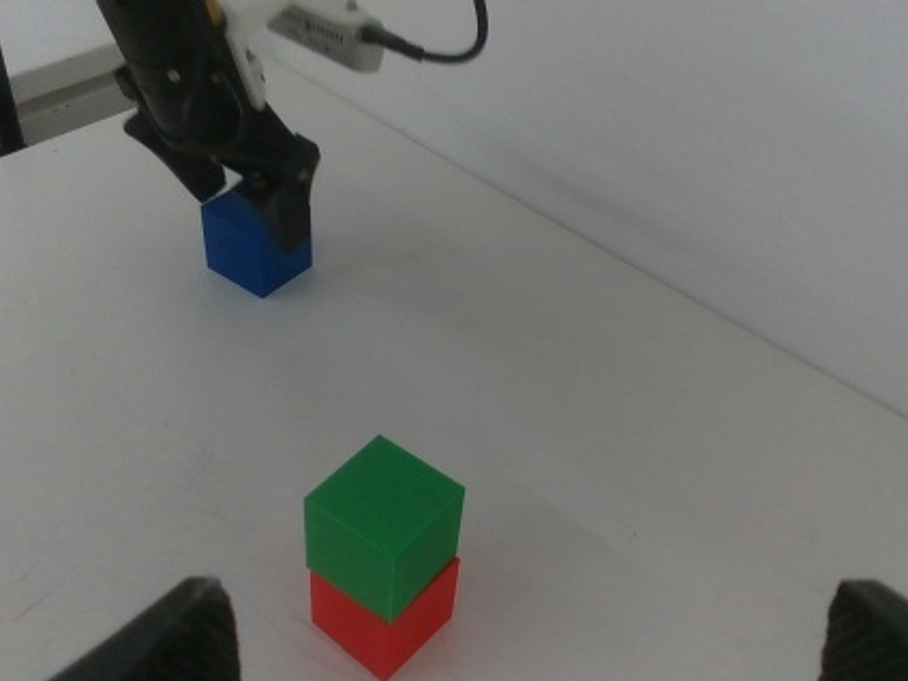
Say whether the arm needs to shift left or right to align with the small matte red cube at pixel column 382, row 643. left
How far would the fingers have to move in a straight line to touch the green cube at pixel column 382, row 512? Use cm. 30 centimetres
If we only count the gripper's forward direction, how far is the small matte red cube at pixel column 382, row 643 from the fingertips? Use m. 0.29 metres
